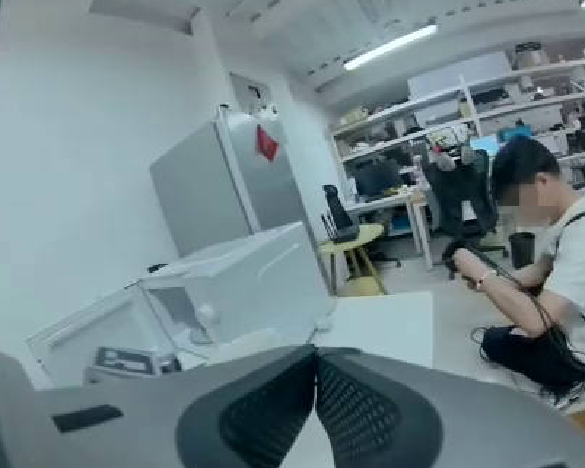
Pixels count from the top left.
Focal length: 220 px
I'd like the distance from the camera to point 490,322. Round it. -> 1.02 metres
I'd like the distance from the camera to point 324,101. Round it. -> 3.43 metres
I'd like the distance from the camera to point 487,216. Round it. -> 1.37 metres
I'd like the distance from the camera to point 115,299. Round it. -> 0.50 metres
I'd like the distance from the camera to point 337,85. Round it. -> 3.22 metres
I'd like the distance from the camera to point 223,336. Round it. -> 0.33 metres
